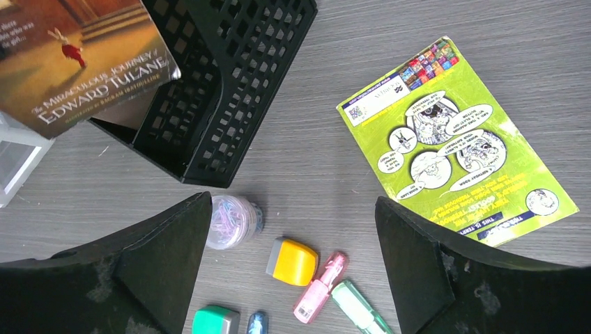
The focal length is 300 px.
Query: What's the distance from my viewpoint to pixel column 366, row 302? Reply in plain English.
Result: Approximately 0.316m.
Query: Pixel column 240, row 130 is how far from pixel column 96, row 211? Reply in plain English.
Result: Around 0.284m, point to point.
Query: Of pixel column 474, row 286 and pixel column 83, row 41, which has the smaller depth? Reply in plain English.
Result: It looks like pixel column 474, row 286 is nearer.
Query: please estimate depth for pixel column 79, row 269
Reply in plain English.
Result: 0.061m from the camera.
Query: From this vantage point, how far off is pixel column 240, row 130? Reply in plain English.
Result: That's 0.360m.
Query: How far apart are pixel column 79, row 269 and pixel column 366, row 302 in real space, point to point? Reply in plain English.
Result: Somewhere around 0.306m.
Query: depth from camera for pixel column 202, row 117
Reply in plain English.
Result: 0.415m from the camera.
